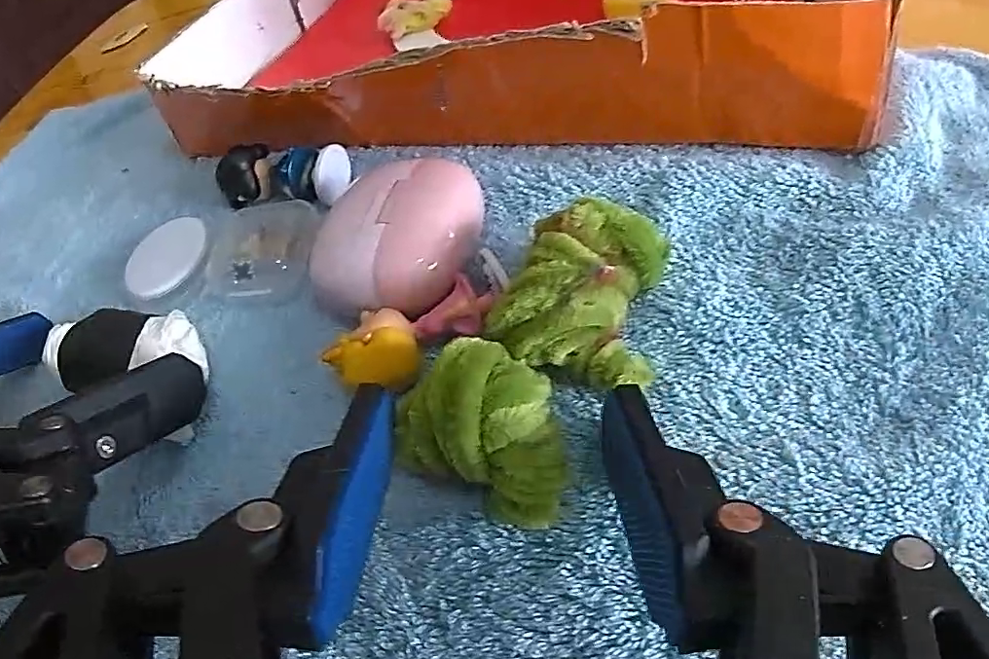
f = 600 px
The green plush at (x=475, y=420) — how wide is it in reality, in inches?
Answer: I'd say 1.4 inches.
